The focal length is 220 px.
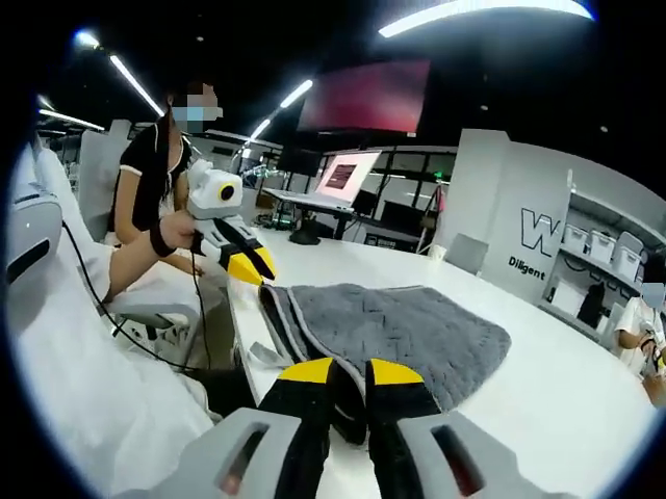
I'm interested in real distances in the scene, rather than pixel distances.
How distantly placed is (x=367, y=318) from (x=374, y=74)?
2.917 ft

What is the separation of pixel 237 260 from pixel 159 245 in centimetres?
16.8

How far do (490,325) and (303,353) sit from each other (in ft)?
1.076

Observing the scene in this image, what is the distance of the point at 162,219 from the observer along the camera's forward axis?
249 mm

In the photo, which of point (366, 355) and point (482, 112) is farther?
point (482, 112)

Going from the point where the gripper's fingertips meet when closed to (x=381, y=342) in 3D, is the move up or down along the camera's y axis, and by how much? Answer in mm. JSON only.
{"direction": "down", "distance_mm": 31}

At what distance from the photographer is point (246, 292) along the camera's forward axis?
28.0 centimetres

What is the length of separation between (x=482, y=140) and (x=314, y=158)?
2282 mm

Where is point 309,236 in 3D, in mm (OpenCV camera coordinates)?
(-108, -70, 657)

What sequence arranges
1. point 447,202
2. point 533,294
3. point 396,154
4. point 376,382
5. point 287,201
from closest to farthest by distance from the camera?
point 376,382 < point 287,201 < point 533,294 < point 447,202 < point 396,154

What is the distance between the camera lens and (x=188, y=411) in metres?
0.160

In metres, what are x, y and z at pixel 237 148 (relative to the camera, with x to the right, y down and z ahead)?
(-2.934, -3.045, 4.920)

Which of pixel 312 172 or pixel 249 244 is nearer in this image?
pixel 249 244

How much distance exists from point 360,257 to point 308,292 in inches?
16.87

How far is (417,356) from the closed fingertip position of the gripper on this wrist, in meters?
0.109

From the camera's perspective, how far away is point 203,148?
4.531m

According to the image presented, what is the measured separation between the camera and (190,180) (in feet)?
0.771

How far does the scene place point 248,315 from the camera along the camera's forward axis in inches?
9.16

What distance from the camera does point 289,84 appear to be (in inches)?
107.15

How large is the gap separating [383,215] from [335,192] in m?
3.332

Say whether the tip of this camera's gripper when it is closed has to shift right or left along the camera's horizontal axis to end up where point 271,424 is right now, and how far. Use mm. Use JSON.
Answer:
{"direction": "left", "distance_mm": 34}

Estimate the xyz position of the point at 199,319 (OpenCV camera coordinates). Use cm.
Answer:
(-30.4, 12.5, 37.3)

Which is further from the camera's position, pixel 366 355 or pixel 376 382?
pixel 366 355

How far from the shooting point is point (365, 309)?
0.284 metres

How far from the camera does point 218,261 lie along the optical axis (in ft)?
0.781

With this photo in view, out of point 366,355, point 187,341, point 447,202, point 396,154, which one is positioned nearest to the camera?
point 366,355

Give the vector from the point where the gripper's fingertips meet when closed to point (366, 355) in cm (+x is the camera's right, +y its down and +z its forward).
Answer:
(0.8, 3.3, 6.3)
